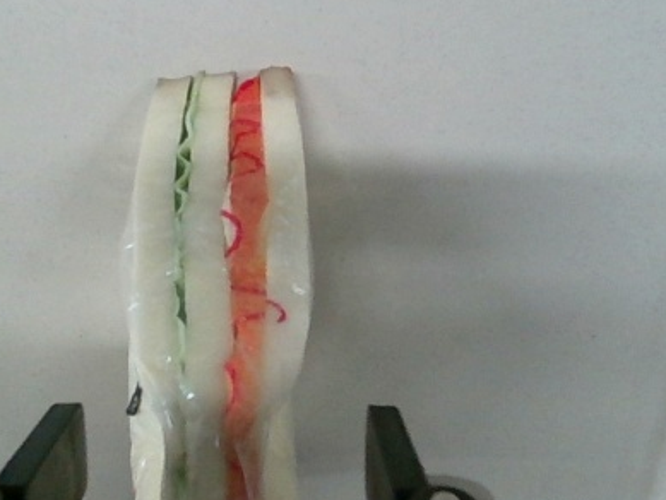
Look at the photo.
Question: where's the sandwich from the tool tip, lateral vertical and depth
A rough figure will do. Answer in a sentence.
Answer: I'd say 3 mm left, 14 mm up and 8 mm forward.

